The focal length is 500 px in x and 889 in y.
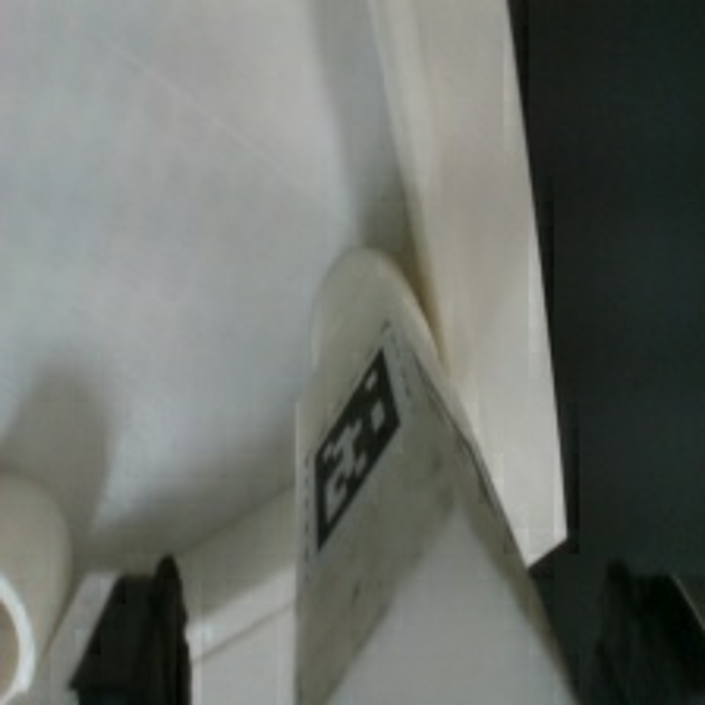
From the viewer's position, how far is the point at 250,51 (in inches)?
5.31

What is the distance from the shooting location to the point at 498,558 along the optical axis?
70mm

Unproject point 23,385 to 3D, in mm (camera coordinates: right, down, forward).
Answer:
(-97, 6, 145)

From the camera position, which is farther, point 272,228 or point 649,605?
point 272,228

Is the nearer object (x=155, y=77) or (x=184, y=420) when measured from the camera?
(x=155, y=77)

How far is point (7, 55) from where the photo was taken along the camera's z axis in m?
0.128

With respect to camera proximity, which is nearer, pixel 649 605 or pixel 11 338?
pixel 649 605

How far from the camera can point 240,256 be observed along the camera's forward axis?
0.145 metres

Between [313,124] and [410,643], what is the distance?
0.095 meters

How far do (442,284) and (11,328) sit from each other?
121 mm

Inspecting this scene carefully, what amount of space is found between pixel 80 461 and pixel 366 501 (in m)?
0.110

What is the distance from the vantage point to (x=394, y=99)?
0.433 feet

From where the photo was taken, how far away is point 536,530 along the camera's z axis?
0.486ft

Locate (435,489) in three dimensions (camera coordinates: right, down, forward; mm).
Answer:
(11, 11, 71)

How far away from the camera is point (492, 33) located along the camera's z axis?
0.117 metres

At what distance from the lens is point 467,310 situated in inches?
5.13

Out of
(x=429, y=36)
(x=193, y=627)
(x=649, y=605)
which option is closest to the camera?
(x=649, y=605)

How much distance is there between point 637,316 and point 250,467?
132mm

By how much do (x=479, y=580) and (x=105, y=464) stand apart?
12.7 centimetres

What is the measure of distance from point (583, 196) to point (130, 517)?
154 mm

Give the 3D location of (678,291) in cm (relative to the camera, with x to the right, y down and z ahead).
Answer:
(10.8, -1.1, 16.8)

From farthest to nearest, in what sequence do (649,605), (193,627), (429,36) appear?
1. (193,627)
2. (429,36)
3. (649,605)

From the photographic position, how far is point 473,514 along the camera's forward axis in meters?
0.068
